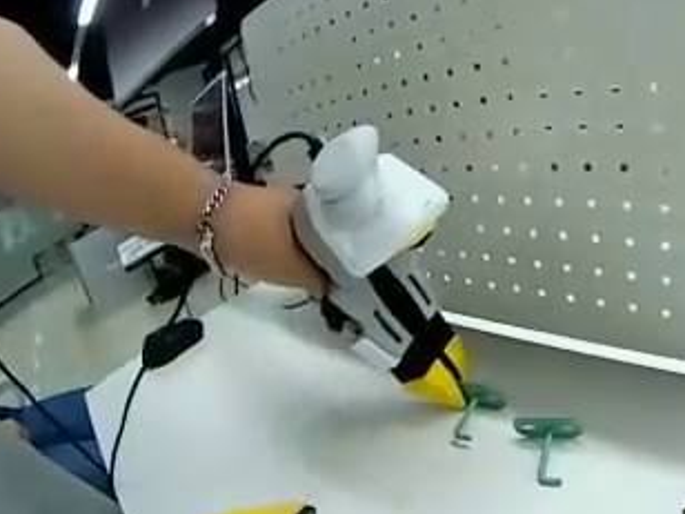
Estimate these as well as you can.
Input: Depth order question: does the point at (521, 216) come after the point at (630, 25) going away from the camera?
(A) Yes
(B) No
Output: (A) Yes
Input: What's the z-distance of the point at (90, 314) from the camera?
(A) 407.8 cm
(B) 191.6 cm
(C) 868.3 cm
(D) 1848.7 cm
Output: (A) 407.8 cm
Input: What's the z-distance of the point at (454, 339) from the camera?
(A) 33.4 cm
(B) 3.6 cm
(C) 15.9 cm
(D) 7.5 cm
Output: (A) 33.4 cm
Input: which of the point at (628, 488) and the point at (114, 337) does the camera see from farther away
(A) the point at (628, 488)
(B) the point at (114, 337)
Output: (B) the point at (114, 337)
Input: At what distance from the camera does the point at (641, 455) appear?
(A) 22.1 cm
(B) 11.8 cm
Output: (A) 22.1 cm
